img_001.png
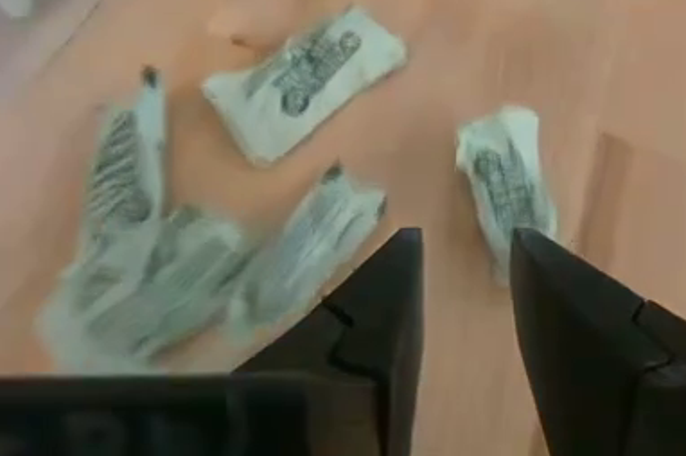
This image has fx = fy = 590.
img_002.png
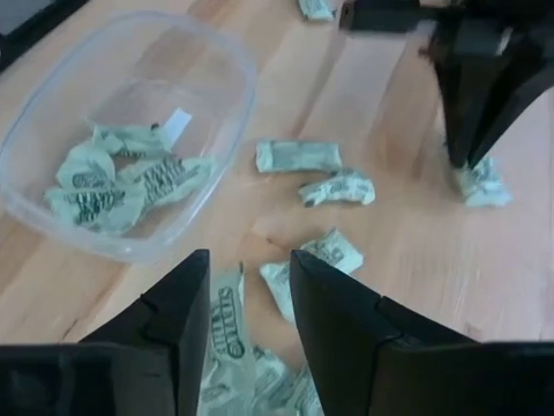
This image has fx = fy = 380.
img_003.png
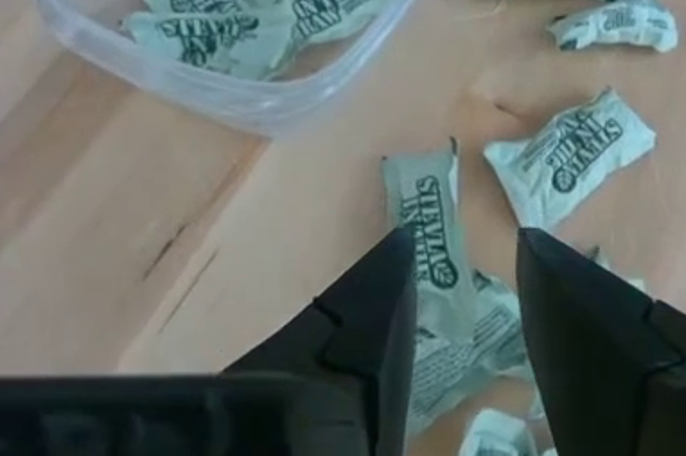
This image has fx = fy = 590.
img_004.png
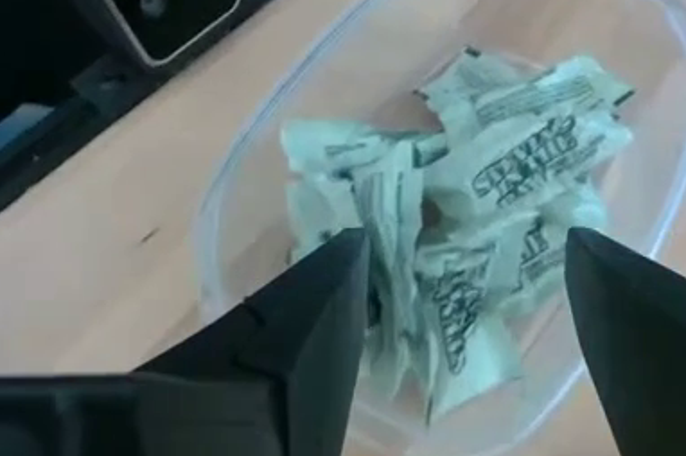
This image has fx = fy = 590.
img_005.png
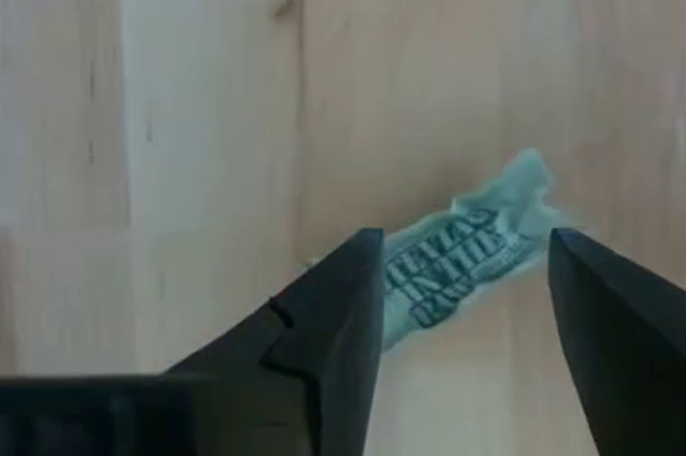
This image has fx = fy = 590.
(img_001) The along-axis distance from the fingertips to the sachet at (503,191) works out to 5 centimetres.
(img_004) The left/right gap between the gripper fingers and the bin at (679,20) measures 9 centimetres right.
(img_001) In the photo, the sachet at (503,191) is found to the right of the gripper.
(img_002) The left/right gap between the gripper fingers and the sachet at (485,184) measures 17 centimetres right.
